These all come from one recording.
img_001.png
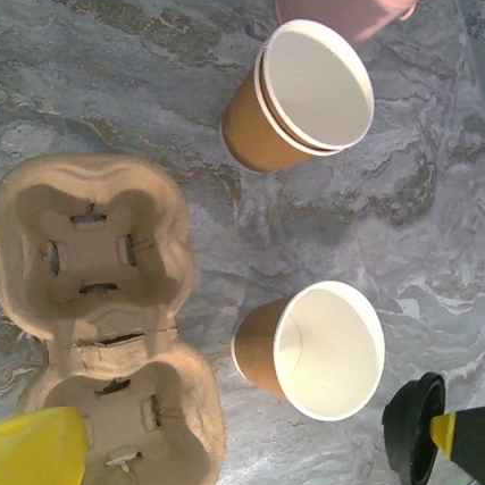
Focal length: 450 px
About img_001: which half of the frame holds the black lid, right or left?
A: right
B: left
A

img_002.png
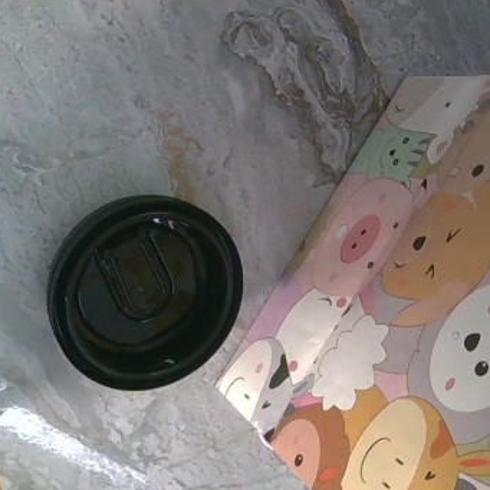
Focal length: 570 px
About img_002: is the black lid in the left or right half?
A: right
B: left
B

